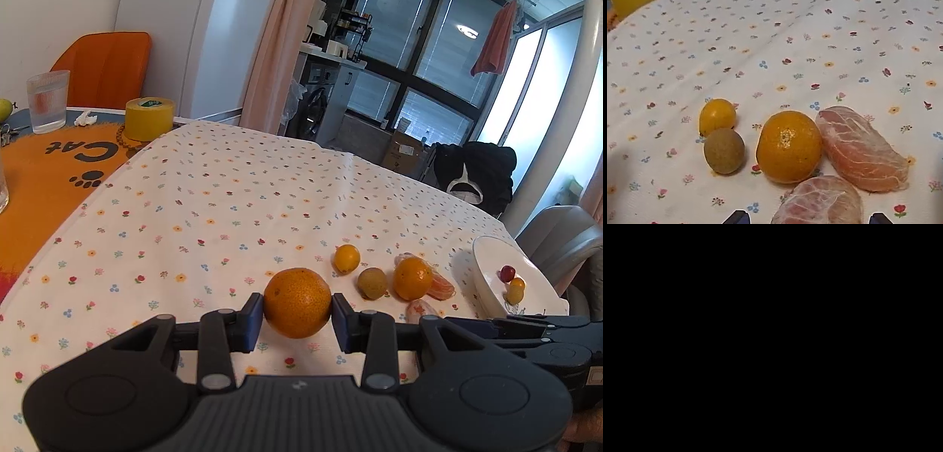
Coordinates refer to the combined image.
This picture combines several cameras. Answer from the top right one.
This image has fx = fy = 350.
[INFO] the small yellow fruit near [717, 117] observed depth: 22.7 centimeters.
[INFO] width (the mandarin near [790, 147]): 3.5 centimeters.
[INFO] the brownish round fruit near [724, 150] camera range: 20.2 centimeters.
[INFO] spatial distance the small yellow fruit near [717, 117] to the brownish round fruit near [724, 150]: 3.5 centimeters.
